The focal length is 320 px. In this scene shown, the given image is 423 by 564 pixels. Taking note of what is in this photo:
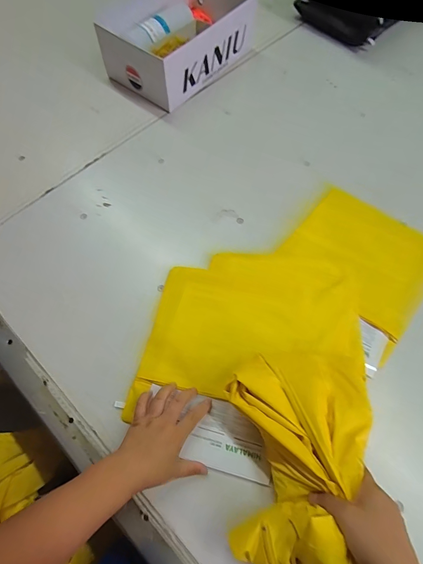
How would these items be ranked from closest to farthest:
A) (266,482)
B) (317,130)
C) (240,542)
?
(240,542) → (266,482) → (317,130)

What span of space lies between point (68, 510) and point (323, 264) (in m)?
0.531

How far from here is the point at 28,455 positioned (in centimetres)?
86.2

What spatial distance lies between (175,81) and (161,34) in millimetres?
190

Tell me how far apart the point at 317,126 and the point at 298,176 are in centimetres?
19.0

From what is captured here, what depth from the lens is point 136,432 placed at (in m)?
0.420

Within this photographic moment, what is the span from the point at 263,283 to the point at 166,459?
328 millimetres

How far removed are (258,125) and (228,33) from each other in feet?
0.886

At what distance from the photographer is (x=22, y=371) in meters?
0.518

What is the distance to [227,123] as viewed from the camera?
0.821 metres

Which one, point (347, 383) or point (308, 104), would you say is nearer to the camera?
point (347, 383)

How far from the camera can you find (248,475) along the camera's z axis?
0.445 meters

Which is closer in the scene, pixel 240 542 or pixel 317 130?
pixel 240 542

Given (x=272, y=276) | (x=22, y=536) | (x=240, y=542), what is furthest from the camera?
(x=272, y=276)

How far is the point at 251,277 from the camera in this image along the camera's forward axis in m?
0.593

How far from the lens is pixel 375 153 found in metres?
0.763

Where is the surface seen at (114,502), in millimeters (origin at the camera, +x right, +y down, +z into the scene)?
(-114, 260, 357)

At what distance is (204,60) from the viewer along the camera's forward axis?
2.751 ft

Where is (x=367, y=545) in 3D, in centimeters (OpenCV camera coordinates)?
(15.5, 26.2, 30.2)

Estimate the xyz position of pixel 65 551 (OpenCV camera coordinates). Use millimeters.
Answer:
(-147, 273, 303)

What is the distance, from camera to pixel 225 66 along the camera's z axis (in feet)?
2.999

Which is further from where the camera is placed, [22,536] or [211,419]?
[211,419]

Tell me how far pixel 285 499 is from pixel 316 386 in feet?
0.492
